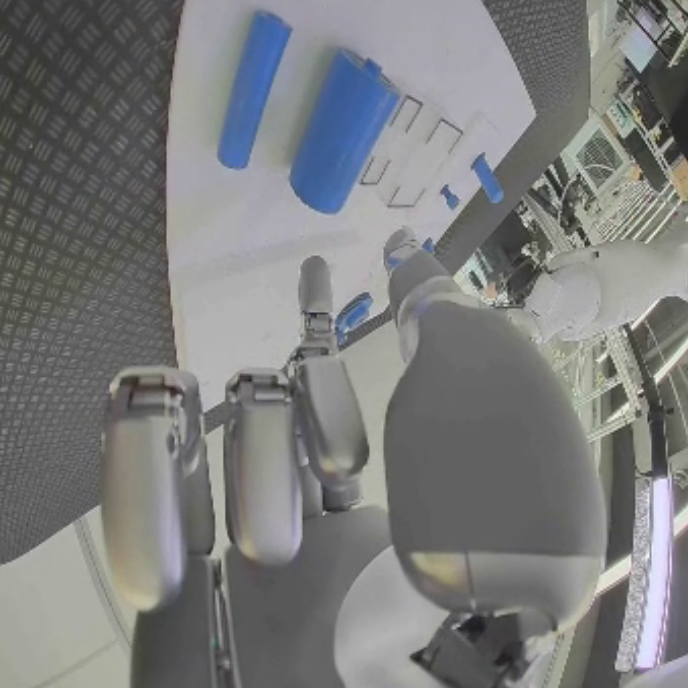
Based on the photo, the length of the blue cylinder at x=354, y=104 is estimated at 2.4 inches.
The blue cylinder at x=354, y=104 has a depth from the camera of 3.9 inches.
